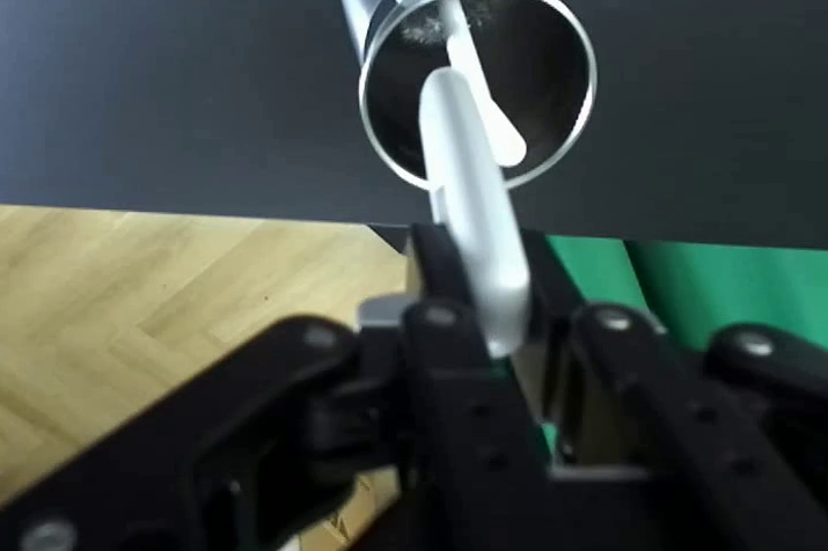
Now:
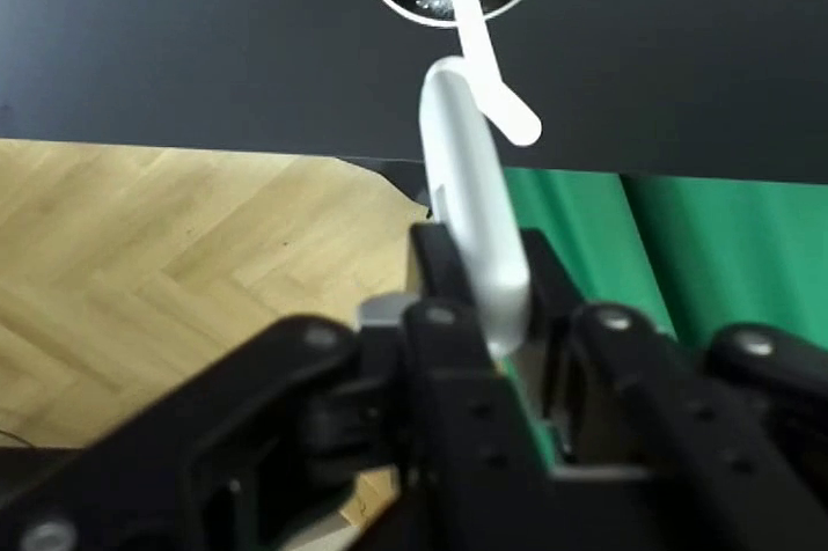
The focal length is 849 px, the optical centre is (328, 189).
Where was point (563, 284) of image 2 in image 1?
on the gripper
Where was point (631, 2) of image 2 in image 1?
[642, 52]
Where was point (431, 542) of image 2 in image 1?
on the gripper
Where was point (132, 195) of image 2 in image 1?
[105, 247]
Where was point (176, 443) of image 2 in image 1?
on the gripper
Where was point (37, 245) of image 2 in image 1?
[5, 300]
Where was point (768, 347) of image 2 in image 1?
on the gripper
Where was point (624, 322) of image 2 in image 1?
on the gripper
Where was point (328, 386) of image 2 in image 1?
on the gripper
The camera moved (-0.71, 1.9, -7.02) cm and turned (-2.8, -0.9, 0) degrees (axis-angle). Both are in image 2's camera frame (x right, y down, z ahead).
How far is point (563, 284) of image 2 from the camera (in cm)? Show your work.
Same point in image 1: it moves with the camera, so can't triangulate
Estimated depth ≈ 14.4 cm
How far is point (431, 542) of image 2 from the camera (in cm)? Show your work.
Same point in image 1: it moves with the camera, so can't triangulate
Estimated depth ≈ 8.6 cm
